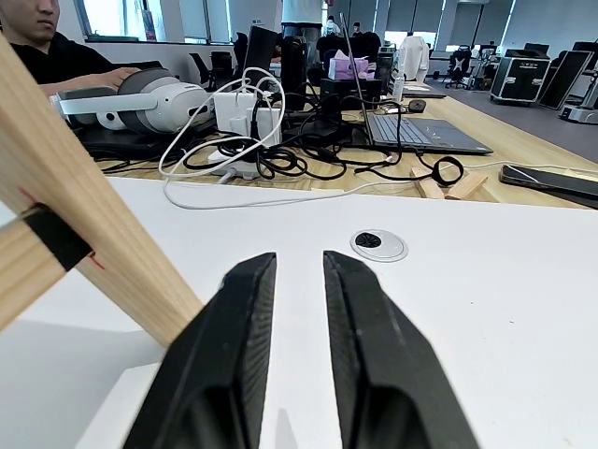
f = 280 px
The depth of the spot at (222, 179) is 44.2 cm.
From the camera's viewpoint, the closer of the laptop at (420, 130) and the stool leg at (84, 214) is the stool leg.
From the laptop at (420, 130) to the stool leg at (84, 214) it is 77.8 cm.
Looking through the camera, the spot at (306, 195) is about 39.6 cm away.
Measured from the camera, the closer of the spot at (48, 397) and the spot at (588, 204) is the spot at (48, 397).
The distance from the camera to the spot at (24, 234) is 9.7 cm.
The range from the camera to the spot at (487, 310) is 22.6 cm.
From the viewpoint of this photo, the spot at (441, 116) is 95.2 cm away.
